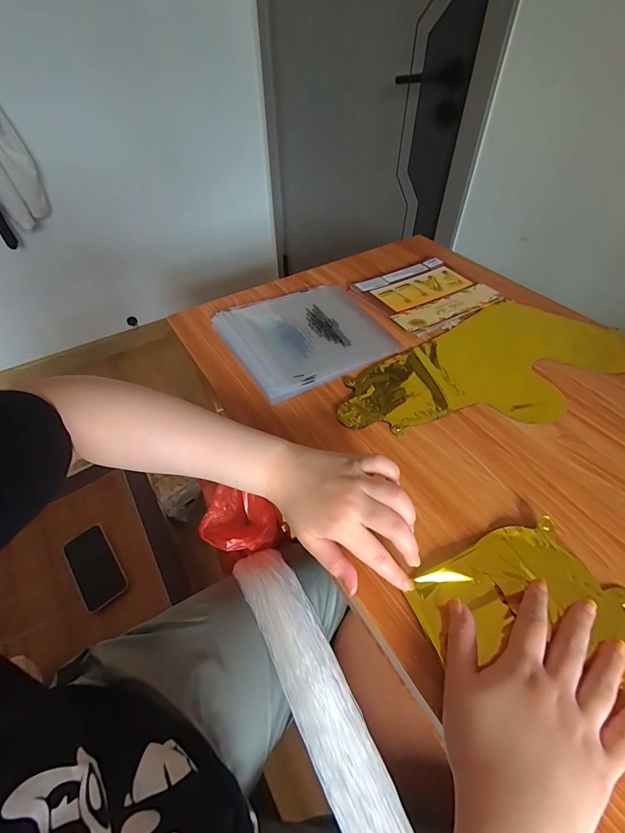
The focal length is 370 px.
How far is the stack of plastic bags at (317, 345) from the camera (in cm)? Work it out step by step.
Edges: (212, 319), (399, 348)
Physical span parallel to the image plane ≈ 28.5 cm
Span in pixels = √((399 - 212)² + (348 - 319)²) = 189 px
Depth = focal length · physical span / span in pixels = 370 · 28.5 / 189 = 55.8 cm
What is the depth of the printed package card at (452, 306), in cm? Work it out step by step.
Edges: (400, 327), (497, 291)
Physical span parallel to the image plane ≈ 16.5 cm
Span in pixels = √((497 - 400)² + (327 - 291)²) = 103 px
Depth = focal length · physical span / span in pixels = 370 · 16.5 / 103 = 59.3 cm
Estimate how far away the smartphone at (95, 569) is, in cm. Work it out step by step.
Edges: (80, 534), (111, 603)
Physical span parallel to the image plane ≈ 13.7 cm
Span in pixels = √((111 - 80)² + (603 - 534)²) = 76 px
Depth = focal length · physical span / span in pixels = 370 · 13.7 / 76 = 66.7 cm
